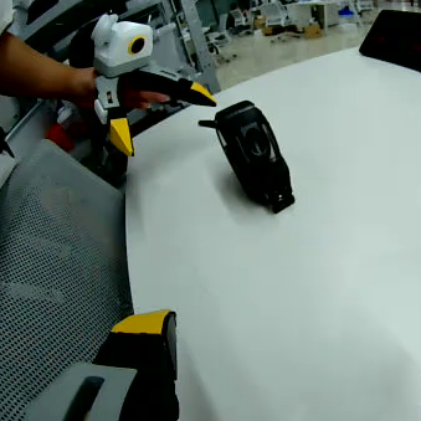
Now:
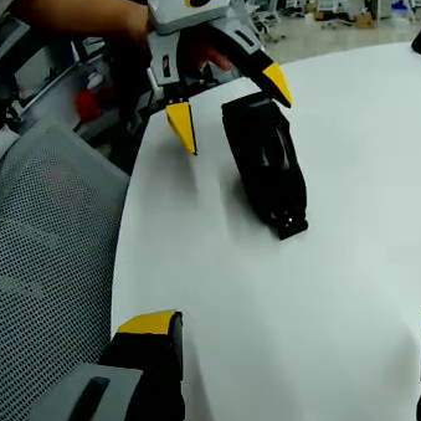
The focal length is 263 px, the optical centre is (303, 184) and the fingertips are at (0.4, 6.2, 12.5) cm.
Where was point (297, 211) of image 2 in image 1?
[285, 189]
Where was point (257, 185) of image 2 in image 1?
[251, 173]
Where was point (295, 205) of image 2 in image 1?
[283, 186]
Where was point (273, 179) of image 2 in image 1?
[262, 168]
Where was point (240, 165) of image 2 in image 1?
[235, 159]
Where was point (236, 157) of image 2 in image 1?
[227, 155]
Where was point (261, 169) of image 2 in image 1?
[253, 159]
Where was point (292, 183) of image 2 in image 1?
[278, 169]
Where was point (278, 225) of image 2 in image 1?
[271, 202]
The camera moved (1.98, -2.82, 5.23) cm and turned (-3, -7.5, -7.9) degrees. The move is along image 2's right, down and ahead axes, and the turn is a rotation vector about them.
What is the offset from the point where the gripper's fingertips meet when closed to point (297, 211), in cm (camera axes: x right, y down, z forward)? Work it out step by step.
In image 1: (285, 189)
Lens distortion: small
With the camera's turn undone = (285, 189) rotated by (3, 7.5, 7.9) degrees = (320, 175)
Disparity in y = 175 - 211 = -36 px
Pixels from centre = 175 - 184 = -9 px
Depth = (focal length * move down - pixels from centre * move ahead) / disparity = (263 * (-2.82) - (-9) * 5.23) / (-36) = (-741.66 - (-47.07)) / (-36) = -694.59 / (-36) = 19.3 cm
Right of the camera = (x - centre x) * depth / focal length = (297 - 303) * 19.3 / 263 = -0.4 cm
Down from the camera = (y - centre y) * depth / focal length = (211 - 184) * 19.3 / 263 = 2.0 cm
From the fingertips = (right, down, depth) - fingertips = (-0.4, 2.0, 19.3) - (0.4, 6.2, 12.5) = (-0.8, -4.2, 6.8) cm
Would the fingertips close on that exact spot? no
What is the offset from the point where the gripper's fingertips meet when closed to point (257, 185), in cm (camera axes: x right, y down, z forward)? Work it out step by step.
In image 1: (251, 173)
Lens distortion: small
With the camera's turn undone = (251, 173) rotated by (3, 7.5, 7.9) degrees = (289, 155)
Disparity in x = 289 - 257 = 32 px
Pixels from centre = 289 - 303 = -14 px
Depth = (focal length * move right - pixels from centre * move ahead) / disparity = (263 * 1.98 - (-14) * 5.23) / 32 = (520.74 - (-73.22)) / 32 = 593.96 / 32 = 18.6 cm
Right of the camera = (x - centre x) * depth / focal length = (257 - 303) * 18.6 / 263 = -3.3 cm
Down from the camera = (y - centre y) * depth / focal length = (185 - 184) * 18.6 / 263 = 0.1 cm
From the fingertips = (right, down, depth) - fingertips = (-3.3, 0.1, 18.6) - (0.4, 6.2, 12.5) = (-3.7, -6.1, 6.1) cm
Would the fingertips close on that exact spot? no
